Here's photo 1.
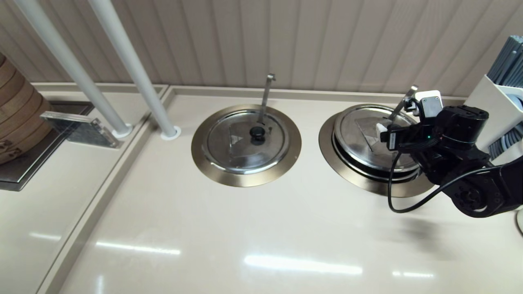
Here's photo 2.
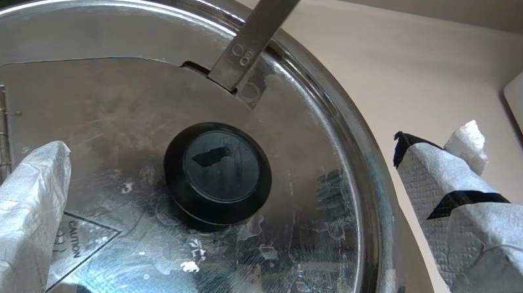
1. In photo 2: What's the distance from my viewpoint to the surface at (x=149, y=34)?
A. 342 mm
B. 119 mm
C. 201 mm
C.
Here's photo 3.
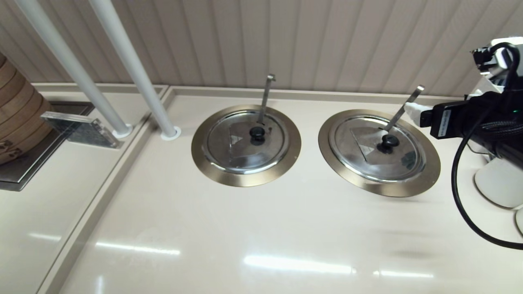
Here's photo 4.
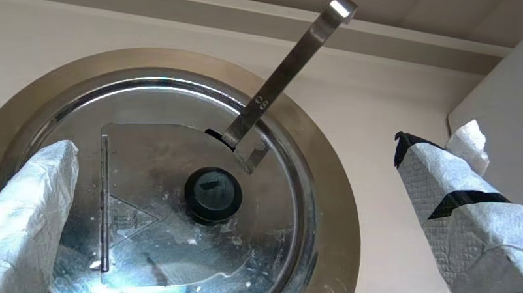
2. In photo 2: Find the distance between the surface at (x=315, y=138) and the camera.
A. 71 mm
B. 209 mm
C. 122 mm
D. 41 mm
B.
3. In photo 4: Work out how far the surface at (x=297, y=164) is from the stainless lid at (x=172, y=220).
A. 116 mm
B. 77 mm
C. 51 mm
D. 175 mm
A.
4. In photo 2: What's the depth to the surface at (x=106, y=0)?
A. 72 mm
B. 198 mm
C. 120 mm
B.
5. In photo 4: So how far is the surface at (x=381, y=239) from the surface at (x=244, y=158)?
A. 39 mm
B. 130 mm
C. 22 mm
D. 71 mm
B.
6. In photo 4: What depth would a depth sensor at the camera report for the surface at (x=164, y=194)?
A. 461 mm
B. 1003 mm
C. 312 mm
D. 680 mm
C.
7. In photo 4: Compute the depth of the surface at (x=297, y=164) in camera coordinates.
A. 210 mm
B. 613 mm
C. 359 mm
C.
